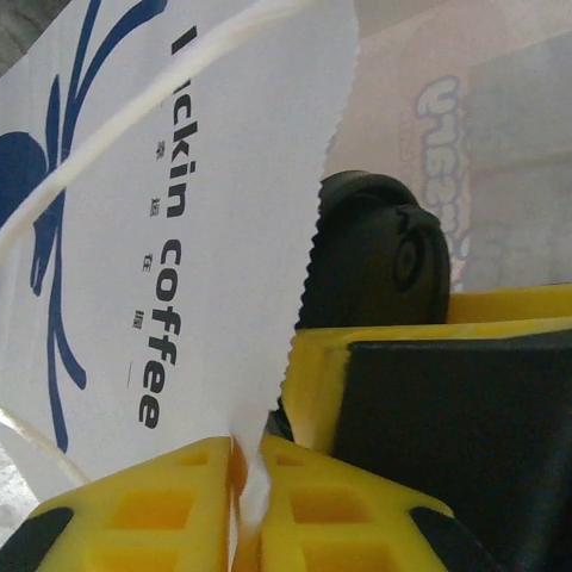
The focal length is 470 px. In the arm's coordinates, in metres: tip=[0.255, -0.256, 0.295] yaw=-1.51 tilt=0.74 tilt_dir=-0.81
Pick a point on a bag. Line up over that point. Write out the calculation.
Bag: at (169, 237)
Going straight down, the gripper lands at: (186, 433)
Offset right in the picture ≈ 0.003 m
Offset up in the picture ≈ 0.049 m
Picture right, in the arm's axes = (cos(yaw), sin(yaw)) = (cos(-1.51), sin(-1.51)) = (0.061, -0.998)
Picture up, in the arm's axes = (-sin(yaw), cos(yaw)) = (0.998, 0.061)
Move = offset right × picture right + offset up × picture up = 0.003 × (0.061, -0.998) + 0.049 × (0.998, 0.061) = (0.049, 0.000) m
Goal = tip + move = (0.255, -0.256) + (0.049, 0.000) = (0.304, -0.256) m
Distance to move = √(0.049² + 0.000²) = 0.049 m
Lined up before moving (within 0.02 m)? 0.049 ≥ 0.02, so no
